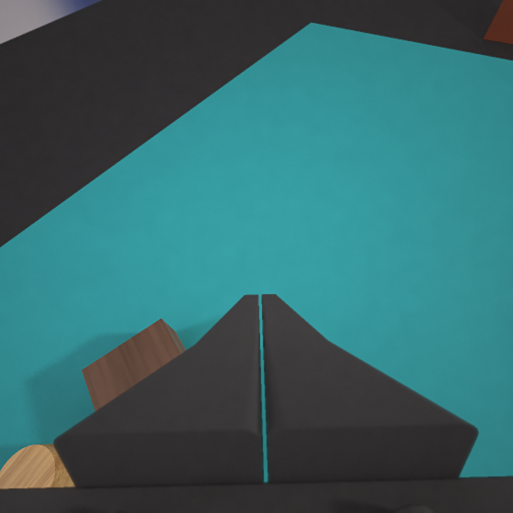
Q1. Relative move from jaws to the cylinder?
A1. Approximately 109 mm left, 95 mm down and 6 mm forward.

Q2. Tell me the distance from the viewpoint to the spot at (x=335, y=312).
A2. Roughly 197 mm.

Q3. Give the two-axis move, ignoring depth, that centers the gripper on the spot at (x=269, y=99).
A3. About 17 mm right and 91 mm up.

Q4. Is the gripper lined up with the spot at (x=335, y=312) to within 40 mm?
A4. no

Q5. Robot, is the spot at (x=2, y=250) under 210 mm from your finger tips?
A5. no

Q6. How far ahead of the fingertips, along the approach axis, is the spot at (x=269, y=99)?
A6. Something like 325 mm.

